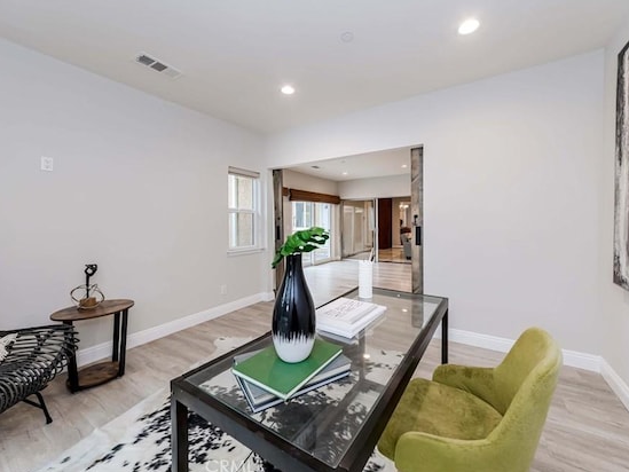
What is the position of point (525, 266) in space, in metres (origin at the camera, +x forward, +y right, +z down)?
(2.38, 1.91, 0.27)

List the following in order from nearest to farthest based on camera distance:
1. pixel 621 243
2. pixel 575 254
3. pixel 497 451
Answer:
pixel 497 451, pixel 621 243, pixel 575 254

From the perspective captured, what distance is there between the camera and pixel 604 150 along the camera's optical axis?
203 cm

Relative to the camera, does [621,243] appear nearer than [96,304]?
Yes

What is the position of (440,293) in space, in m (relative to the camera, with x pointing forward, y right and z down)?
(2.81, 1.33, 0.60)

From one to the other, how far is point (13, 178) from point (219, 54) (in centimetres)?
181

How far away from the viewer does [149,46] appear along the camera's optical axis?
214 cm

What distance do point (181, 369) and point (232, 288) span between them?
1.57m

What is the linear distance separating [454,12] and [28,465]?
354 cm

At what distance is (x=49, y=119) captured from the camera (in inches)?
92.0

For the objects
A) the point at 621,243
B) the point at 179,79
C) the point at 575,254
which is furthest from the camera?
the point at 179,79

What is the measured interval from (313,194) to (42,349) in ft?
19.5

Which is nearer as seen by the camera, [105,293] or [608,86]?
[608,86]

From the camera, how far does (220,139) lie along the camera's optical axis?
12.0 feet

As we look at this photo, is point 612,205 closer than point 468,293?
Yes

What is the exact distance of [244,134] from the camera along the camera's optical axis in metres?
3.97

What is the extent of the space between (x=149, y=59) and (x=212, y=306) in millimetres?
2698

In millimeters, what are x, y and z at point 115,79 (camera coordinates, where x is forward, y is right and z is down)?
(2648, -1847, -1462)

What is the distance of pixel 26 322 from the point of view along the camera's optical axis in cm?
226

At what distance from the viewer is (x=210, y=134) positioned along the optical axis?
11.6 ft

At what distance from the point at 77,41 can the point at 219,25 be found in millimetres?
1122

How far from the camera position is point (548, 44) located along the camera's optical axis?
1999 mm

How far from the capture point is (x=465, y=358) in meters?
2.43
